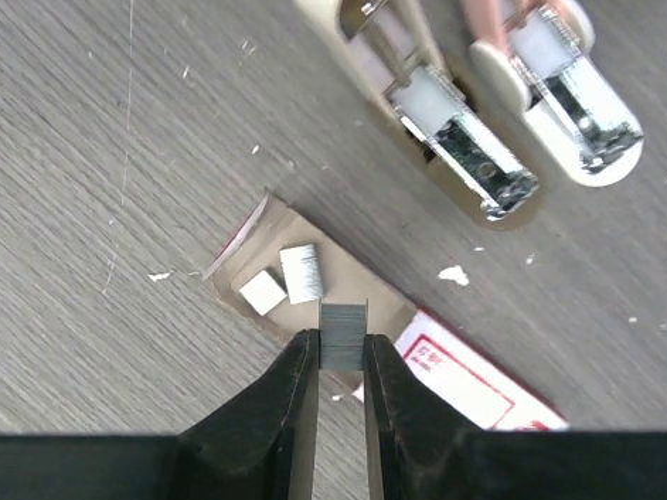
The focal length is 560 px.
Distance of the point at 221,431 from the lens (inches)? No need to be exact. 3in
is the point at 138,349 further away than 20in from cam no
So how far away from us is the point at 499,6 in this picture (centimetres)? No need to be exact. 15cm
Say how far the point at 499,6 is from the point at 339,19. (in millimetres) 53mm
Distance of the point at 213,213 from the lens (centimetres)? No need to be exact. 20cm
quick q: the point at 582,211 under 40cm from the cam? yes
